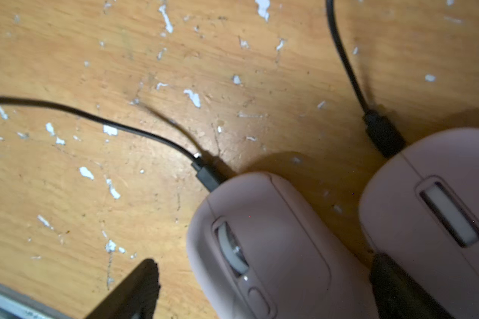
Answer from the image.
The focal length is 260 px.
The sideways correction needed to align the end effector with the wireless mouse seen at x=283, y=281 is 0.4 cm to the right.
